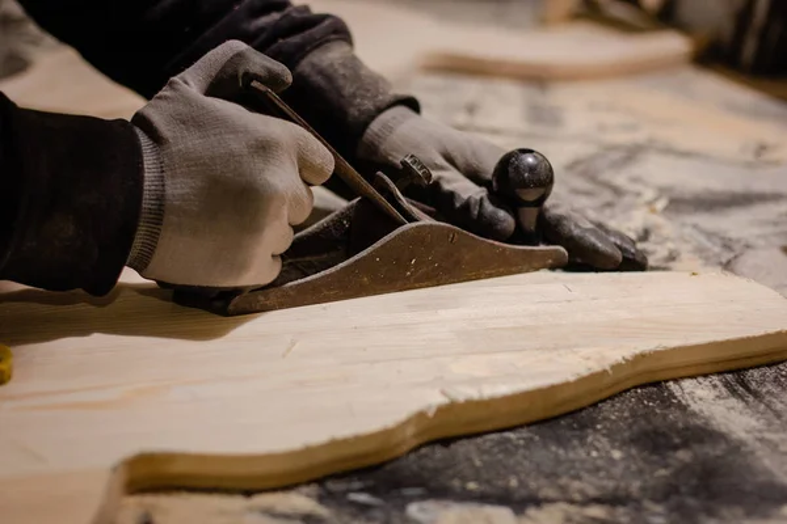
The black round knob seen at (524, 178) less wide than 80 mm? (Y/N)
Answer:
Y
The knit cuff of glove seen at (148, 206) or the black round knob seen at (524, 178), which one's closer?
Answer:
Of the black round knob seen at (524, 178) and the knit cuff of glove seen at (148, 206), the lower depth value goes to the knit cuff of glove.
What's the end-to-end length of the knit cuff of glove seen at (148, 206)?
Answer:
Measured along its longest side, the knit cuff of glove seen at (148, 206) is about 66 mm.
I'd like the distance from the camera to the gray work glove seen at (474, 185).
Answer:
From where the picture was taken, the gray work glove seen at (474, 185) is about 716 mm away.
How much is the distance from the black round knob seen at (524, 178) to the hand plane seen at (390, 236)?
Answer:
The real-world distance between the black round knob seen at (524, 178) and the hand plane seen at (390, 236) is approximately 96 mm.
